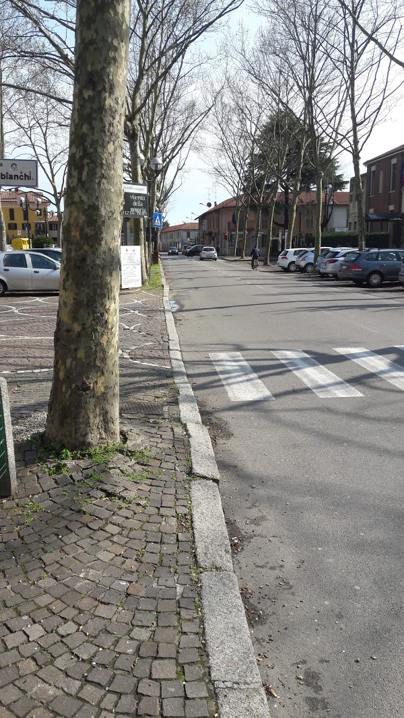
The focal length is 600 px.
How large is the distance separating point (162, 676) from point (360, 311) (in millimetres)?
14000

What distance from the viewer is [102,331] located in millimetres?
4512

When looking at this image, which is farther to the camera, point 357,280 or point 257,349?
point 357,280

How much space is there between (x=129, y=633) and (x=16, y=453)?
86.3 inches

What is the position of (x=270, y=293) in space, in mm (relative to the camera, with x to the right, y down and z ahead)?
(2561, -2472, 22312)

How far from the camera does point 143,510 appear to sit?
399 centimetres

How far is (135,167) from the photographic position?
72.5 ft

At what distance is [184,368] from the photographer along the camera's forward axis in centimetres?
910

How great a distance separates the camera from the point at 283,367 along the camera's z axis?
9133 millimetres

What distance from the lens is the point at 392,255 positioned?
24.8 meters

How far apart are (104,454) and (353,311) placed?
40.1 ft

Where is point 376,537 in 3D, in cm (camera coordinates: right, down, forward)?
(117, 120, 400)

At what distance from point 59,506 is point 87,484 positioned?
305 mm

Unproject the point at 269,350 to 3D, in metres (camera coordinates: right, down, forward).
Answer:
(1.19, -0.14, 10.50)

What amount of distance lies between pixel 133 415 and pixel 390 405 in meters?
3.02

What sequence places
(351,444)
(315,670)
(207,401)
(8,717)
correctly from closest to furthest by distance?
(8,717) → (315,670) → (351,444) → (207,401)

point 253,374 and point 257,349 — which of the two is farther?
point 257,349

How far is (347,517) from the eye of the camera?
14.1ft

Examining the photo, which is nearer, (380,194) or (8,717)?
(8,717)

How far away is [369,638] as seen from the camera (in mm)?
2984

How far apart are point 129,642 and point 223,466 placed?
264 centimetres

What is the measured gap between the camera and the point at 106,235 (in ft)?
14.5

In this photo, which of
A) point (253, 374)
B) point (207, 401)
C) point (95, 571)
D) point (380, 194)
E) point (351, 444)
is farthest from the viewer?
point (380, 194)
